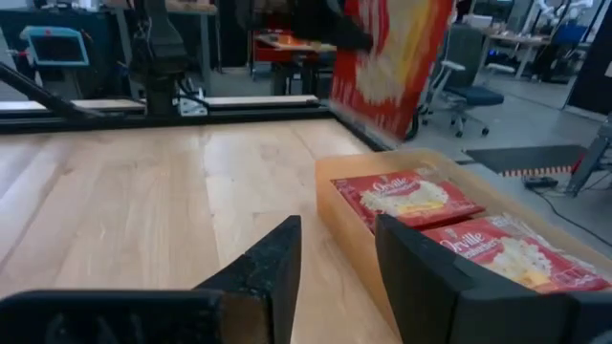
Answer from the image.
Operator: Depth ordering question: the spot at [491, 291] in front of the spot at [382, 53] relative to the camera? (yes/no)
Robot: Yes
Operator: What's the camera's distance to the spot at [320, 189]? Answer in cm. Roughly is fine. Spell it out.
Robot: Thirty-seven centimetres
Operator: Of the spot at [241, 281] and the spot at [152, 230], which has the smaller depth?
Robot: The spot at [241, 281]
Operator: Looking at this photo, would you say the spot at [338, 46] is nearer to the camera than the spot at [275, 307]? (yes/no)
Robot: No
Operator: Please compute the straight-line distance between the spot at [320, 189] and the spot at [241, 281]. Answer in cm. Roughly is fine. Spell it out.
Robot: Thirty-one centimetres
